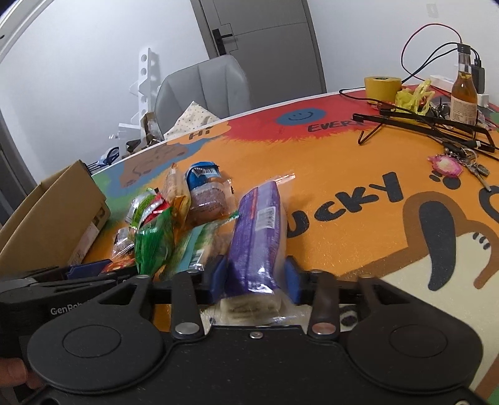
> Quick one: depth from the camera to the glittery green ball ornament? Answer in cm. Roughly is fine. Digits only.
glittery green ball ornament not visible
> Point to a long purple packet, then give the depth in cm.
column 258, row 231, 15 centimetres
